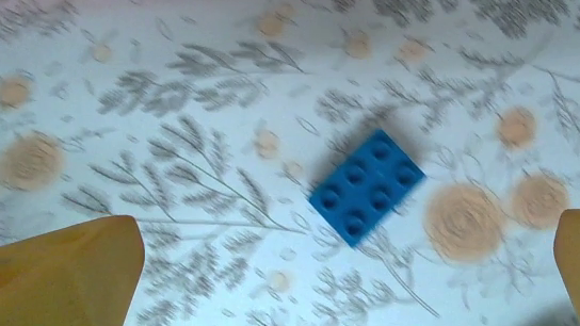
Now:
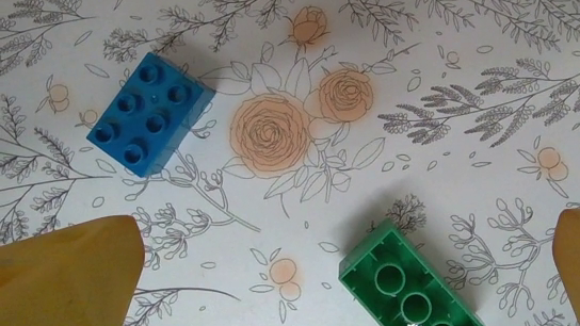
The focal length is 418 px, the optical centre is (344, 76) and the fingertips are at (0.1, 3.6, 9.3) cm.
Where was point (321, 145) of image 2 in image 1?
[510, 245]
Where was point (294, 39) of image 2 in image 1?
[501, 137]
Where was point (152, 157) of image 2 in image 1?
[366, 230]
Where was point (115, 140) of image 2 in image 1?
[338, 208]
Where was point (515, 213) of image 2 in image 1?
out of view
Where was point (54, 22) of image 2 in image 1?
[274, 70]
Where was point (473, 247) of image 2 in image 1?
out of view
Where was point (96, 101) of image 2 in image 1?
[303, 156]
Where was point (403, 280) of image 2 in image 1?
out of view
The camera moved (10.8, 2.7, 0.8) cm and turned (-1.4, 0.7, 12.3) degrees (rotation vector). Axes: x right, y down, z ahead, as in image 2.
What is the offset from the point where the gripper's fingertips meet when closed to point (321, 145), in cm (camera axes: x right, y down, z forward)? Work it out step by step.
In image 1: (510, 245)
Lens distortion: small
With the camera's turn undone = (510, 245) rotated by (1.4, -0.7, -12.3) degrees = (533, 194)
Parallax in x = 533 − 321 = 212 px
Pixels from centre = 533 − 344 = 189 px
Depth = (focal length × move right − pixels from centre × move ahead) ÷ parallax = (418 × 10.8 − 189 × 0.8) ÷ 212 = (4514.4 − 151.2) ÷ 212 = 4363.2 ÷ 212 = 20.6 cm
Right of the camera = (x − centre x) × depth ÷ focal length = (321 − 344) × 20.6 ÷ 418 = -1.1 cm
Down from the camera = (y − centre y) × depth ÷ focal length = (145 − 76) × 20.6 ÷ 418 = 3.4 cm
Offset = (right, down, depth) − fingertips = (-1.1, 3.4, 20.6) − (0.1, 3.6, 9.3) = (-1.2, -0.2, 11.3) cm
Between the fingers? no
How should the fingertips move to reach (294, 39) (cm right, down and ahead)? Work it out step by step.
In image 1: (501, 137)
Lens distortion: small
With the camera's turn undone = (501, 137) rotated by (1.4, -0.7, -12.3) degrees = (503, 92)
Parallax in x = 503 − 294 = 209 px
Pixels from centre = 503 − 344 = 159 px
Depth = (focal length × move right − pixels from centre × move ahead) ÷ parallax = (418 × 10.8 − 159 × 0.8) ÷ 209 = (4514.4 − 127.2) ÷ 209 = 4387.2 ÷ 209 = 21.0 cm
Right of the camera = (x − centre x) × depth ÷ focal length = (294 − 344) × 21.0 ÷ 418 = -2.5 cm
Down from the camera = (y − centre y) × depth ÷ focal length = (39 − 76) × 21.0 ÷ 418 = -1.9 cm
Offset = (right, down, depth) − fingertips = (-2.5, -1.9, 21.0) − (0.1, 3.6, 9.3) = (-2.6, -5.5, 11.7) cm
Between the fingers? no
